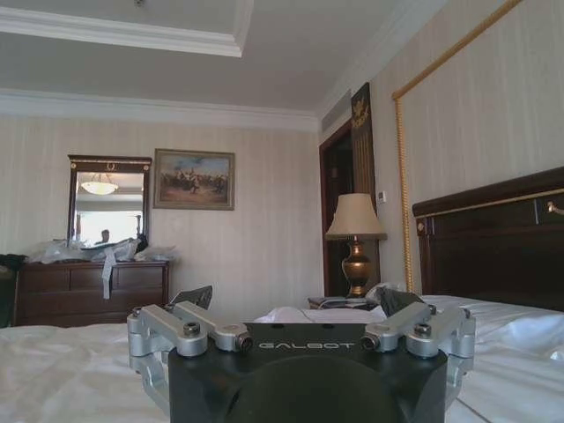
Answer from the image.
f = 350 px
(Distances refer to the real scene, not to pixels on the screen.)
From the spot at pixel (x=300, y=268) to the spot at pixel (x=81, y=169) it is 2.41 m.
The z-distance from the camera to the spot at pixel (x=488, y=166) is 1.64 m.
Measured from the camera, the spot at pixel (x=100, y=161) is 3.35 m away.
